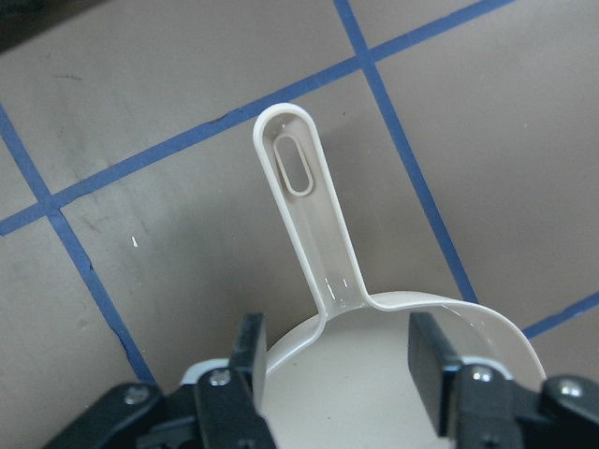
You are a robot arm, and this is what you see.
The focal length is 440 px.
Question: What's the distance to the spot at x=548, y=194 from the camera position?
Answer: Around 32.5cm

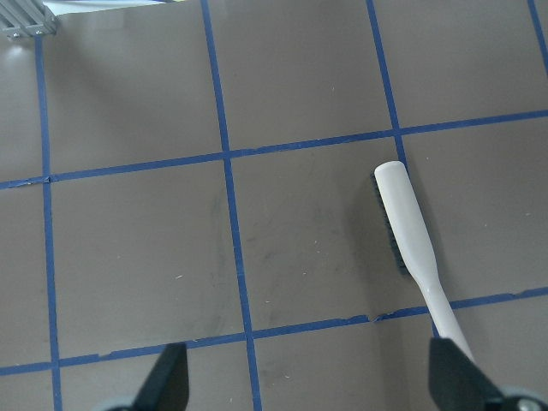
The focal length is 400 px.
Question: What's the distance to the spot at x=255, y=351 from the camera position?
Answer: Around 49.9cm

